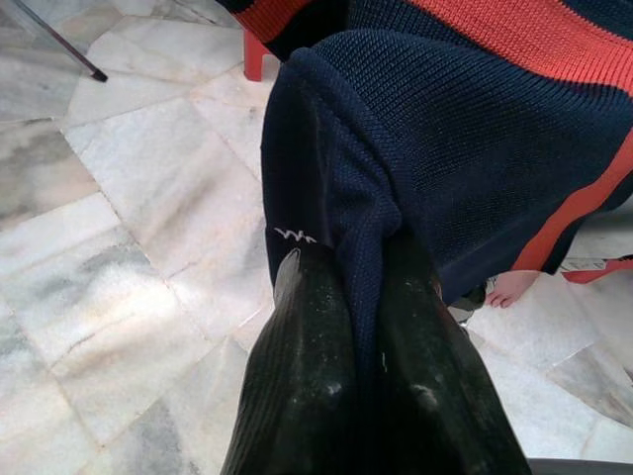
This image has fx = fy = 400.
Camera distance of point (220, 74)?
Answer: ~115.2 cm.
From this vantage point, how far off is point (511, 147)?
Answer: ~9.4 cm.
Which object, point (358, 327) or point (587, 128), has more distance to the camera?
Answer: Point (587, 128).
Report the depth value at point (135, 271).
Answer: ~88.6 cm.
depth of point (186, 260)
Answer: ~90.2 cm.
Let me know the depth of point (292, 55).
Answer: ~8.6 cm.
